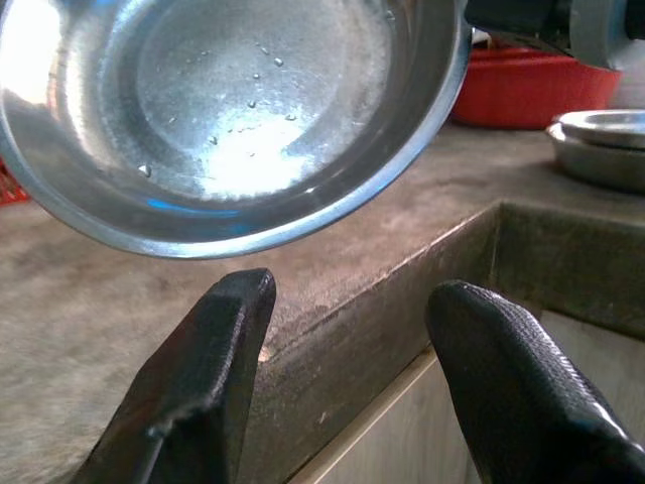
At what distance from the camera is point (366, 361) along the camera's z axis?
0.23 metres

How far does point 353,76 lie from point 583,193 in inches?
9.37

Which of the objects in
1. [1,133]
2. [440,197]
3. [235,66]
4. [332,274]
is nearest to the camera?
[1,133]

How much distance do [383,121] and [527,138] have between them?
1.469 ft

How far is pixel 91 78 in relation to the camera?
171mm

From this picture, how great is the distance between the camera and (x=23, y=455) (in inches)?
4.88

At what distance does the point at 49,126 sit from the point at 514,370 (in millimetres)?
179

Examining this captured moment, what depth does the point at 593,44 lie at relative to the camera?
0.365 ft

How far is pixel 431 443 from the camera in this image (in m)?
0.35

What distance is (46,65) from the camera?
0.16 m

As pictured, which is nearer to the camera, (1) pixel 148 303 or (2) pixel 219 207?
(2) pixel 219 207

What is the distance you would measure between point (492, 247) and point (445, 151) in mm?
199

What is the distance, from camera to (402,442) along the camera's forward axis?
301 mm

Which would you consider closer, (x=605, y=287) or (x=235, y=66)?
(x=235, y=66)

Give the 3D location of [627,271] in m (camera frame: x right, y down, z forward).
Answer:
(0.199, 0.019, 0.269)

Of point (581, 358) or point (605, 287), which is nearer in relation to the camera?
point (605, 287)

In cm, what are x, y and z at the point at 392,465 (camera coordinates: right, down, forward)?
(4.9, 16.3, 30.0)

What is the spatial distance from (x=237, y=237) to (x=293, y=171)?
48mm

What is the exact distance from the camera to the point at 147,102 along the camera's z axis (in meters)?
0.17

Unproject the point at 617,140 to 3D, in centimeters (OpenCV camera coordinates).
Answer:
(20.9, -7.4, 29.2)

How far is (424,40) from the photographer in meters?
0.15

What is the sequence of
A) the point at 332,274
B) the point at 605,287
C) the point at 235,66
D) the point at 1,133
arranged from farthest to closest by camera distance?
the point at 605,287
the point at 332,274
the point at 235,66
the point at 1,133

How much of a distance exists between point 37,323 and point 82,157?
87 millimetres
